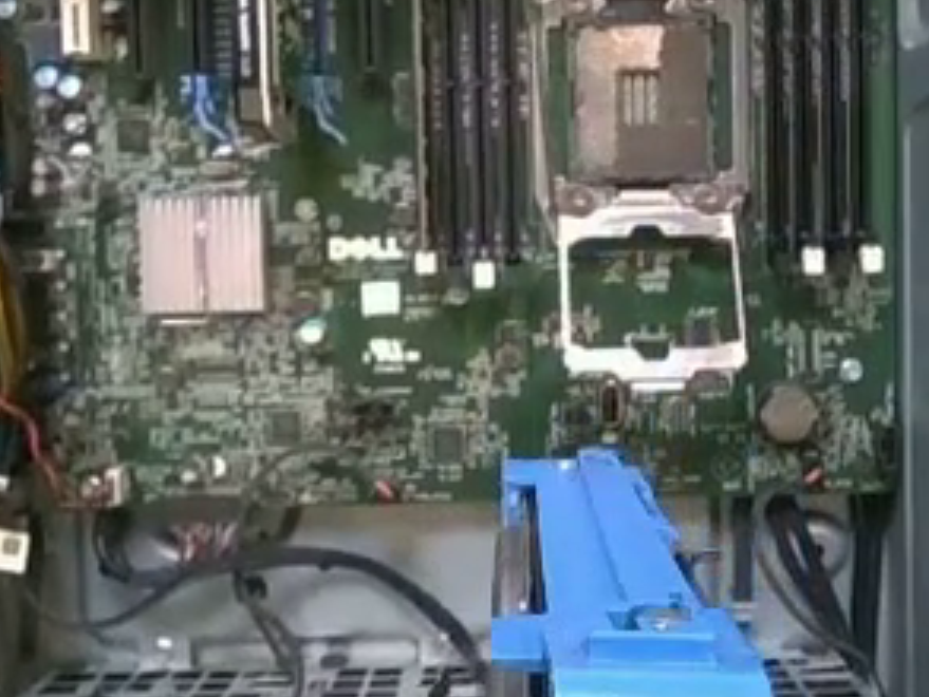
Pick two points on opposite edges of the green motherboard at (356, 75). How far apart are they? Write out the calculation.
Physical span ≈ 31.5 cm
Opposite edges: (9, 83), (890, 64)
Span in the image = √((890 - 9)² + (83 - 64)²) = 881 px
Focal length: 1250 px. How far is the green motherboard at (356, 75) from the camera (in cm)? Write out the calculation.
Distance = focal length × physical span / span in the image = 1250 × 31.5 / 881 = 44.7 cm
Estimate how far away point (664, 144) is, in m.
0.445
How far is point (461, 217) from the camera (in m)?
0.447
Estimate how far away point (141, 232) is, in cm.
44.7
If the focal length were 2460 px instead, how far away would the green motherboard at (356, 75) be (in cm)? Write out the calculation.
Distance = focal length × physical span / span in the image = 2460 × 31.5 / 881 = 88.0 cm
